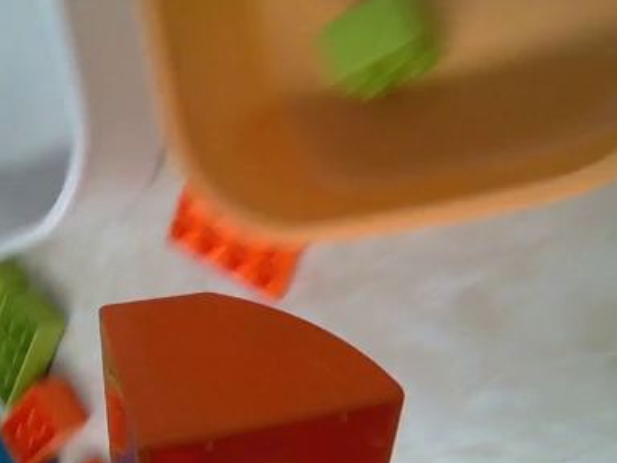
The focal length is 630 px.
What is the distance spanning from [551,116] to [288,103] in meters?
0.098

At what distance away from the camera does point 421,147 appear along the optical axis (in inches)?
9.45

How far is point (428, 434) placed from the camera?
0.817 ft

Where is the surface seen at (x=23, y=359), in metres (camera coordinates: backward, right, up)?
(-0.336, -0.160, -0.071)

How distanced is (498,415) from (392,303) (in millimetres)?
57

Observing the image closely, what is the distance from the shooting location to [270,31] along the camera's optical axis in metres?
0.259

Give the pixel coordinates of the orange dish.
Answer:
[437,188]

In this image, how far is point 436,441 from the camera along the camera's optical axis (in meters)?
0.248

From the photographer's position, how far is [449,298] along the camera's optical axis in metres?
0.242

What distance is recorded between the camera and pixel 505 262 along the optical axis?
0.763 ft

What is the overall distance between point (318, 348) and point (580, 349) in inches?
6.32

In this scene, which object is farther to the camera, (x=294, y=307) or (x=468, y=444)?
(x=294, y=307)

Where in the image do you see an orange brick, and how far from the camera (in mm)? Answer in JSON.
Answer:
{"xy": [248, 441], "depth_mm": 73}

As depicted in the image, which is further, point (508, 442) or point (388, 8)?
point (508, 442)

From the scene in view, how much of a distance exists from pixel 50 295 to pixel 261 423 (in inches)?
12.14

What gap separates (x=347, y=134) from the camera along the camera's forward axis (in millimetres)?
253

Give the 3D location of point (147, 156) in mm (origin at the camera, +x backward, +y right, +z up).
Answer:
(-283, -73, 33)

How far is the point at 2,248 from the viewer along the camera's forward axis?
0.263 metres

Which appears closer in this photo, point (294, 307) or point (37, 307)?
point (294, 307)
